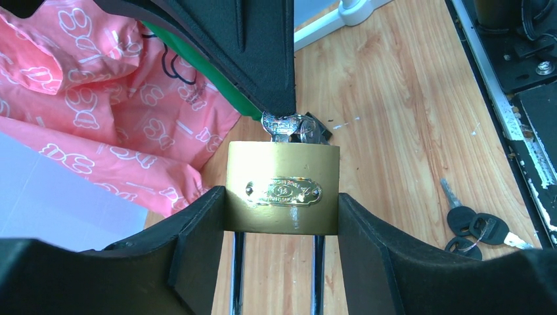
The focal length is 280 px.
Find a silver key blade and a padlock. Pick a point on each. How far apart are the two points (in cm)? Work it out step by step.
Silver key blade: at (455, 203), depth ≈ 28.4 cm
Padlock: at (281, 173), depth ≈ 13.7 cm
Offset across the image ≈ 17.8 cm
Depth offset = 28.4 − 13.7 = 14.7 cm
Distance = √(offset across the image² + depth offset²) = √(17.8² + 14.7²) = 23.1 cm
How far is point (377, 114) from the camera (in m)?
0.388
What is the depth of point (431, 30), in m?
0.386
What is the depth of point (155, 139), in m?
0.540
